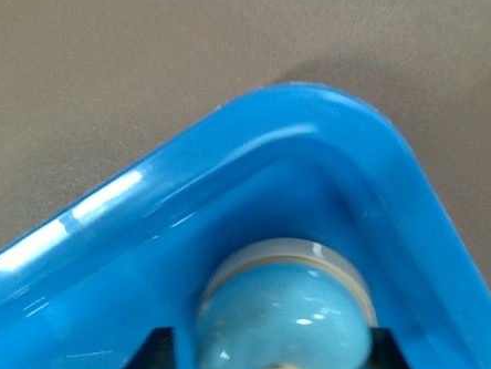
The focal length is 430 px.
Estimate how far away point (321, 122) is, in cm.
11.3
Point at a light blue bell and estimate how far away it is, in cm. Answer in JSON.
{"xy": [283, 334], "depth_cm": 12.6}
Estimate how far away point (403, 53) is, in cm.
14.0
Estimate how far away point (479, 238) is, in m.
0.155
